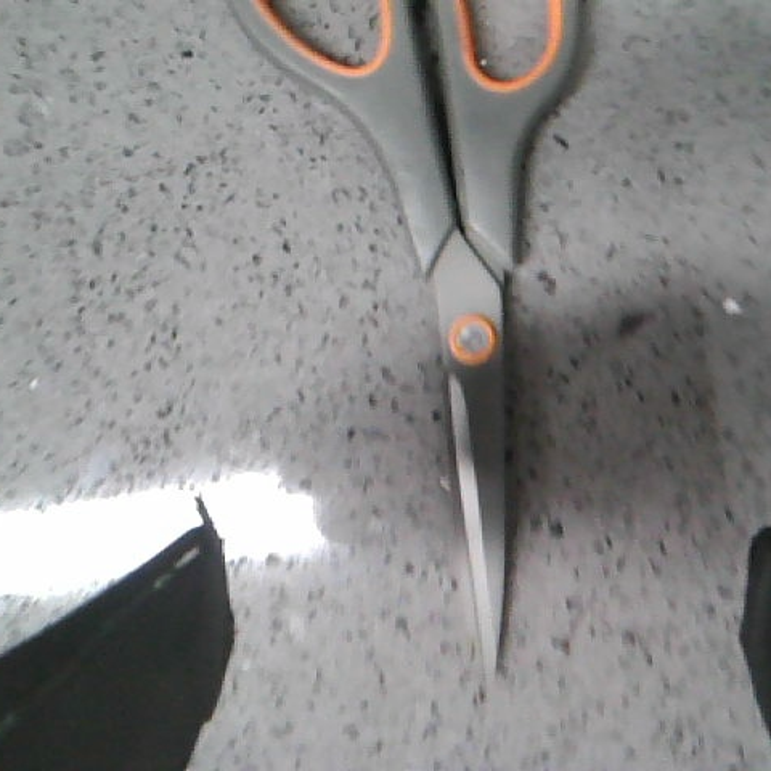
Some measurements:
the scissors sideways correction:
0.3 inches to the left
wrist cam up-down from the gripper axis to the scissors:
1.9 inches up
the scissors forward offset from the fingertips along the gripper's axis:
3.3 inches
